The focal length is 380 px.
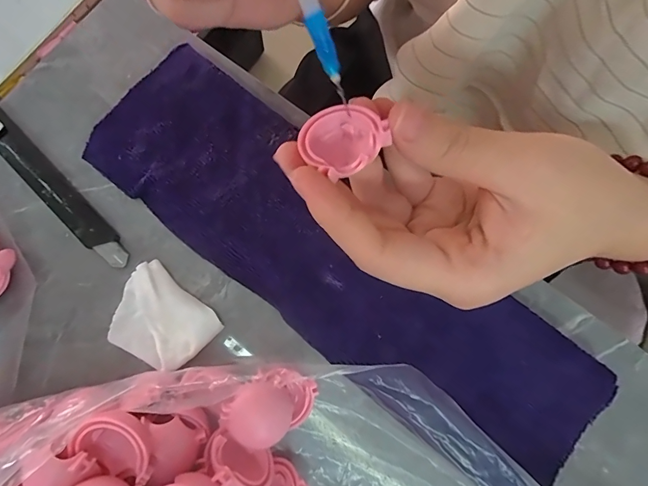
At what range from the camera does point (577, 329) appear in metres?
0.198

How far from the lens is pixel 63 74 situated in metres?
0.212

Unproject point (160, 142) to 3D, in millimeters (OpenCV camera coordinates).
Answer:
(-89, -54, 199)

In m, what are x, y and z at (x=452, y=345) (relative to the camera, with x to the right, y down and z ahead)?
(0.059, 0.048, 0.187)

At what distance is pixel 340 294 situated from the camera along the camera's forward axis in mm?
188

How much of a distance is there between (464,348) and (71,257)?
204 mm

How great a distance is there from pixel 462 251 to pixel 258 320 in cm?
10.1

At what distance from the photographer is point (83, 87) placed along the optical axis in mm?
211

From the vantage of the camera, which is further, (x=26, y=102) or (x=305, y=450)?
(x=26, y=102)

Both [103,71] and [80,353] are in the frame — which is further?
[103,71]

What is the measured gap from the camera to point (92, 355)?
181 millimetres

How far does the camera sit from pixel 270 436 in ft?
0.523

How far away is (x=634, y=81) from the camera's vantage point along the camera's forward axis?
0.644 feet

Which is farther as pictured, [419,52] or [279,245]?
[419,52]

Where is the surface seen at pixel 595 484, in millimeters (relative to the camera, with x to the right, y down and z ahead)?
(118, 107, 183)

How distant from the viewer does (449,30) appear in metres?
0.202

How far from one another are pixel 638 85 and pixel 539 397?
0.153m

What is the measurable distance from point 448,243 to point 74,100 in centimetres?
21.7

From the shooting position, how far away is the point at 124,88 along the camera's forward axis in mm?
212

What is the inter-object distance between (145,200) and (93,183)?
34 mm

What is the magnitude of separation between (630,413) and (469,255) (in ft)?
0.414
